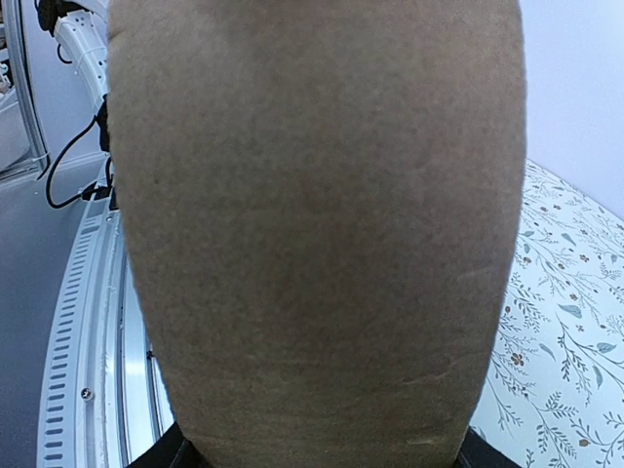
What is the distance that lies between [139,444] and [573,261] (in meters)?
0.52

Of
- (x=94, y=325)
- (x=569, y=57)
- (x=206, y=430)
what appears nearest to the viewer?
(x=206, y=430)

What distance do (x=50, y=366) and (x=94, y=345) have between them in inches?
2.08

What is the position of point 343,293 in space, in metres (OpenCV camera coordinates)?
(0.004, 0.009, 0.045)

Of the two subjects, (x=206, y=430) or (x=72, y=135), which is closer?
(x=206, y=430)

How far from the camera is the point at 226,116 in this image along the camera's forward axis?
1.58 inches

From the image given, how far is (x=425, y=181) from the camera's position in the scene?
0.04 m

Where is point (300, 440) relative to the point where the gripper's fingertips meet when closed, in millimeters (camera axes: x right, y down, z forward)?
(-4, -11, -35)

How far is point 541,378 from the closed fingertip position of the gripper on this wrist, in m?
0.25

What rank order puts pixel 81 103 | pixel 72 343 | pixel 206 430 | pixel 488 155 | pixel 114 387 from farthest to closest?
pixel 81 103, pixel 72 343, pixel 114 387, pixel 206 430, pixel 488 155

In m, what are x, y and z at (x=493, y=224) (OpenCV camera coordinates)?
(0.024, -0.001, 0.040)

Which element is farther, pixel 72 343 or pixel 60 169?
pixel 60 169

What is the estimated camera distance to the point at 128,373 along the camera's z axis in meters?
0.23

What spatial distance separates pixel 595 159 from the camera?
1.574 feet

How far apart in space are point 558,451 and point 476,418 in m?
0.08

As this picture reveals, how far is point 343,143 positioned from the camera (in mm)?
40

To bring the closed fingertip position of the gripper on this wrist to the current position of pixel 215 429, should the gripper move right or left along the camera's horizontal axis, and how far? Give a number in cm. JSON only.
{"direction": "left", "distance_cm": 2.2}

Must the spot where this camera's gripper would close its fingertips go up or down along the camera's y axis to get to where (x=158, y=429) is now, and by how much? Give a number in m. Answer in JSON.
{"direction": "down", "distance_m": 0.093}

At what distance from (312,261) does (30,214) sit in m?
0.63

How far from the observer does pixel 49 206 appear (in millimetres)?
455

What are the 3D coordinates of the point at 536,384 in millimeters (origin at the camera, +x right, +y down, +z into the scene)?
(194, 133, 222)

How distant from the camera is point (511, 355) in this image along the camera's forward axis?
25.1 cm

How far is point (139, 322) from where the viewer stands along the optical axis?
0.28m

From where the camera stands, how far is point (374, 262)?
44 millimetres

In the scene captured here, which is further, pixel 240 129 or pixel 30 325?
pixel 30 325

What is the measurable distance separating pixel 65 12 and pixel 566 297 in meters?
0.82

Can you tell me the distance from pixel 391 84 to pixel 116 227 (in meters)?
0.46
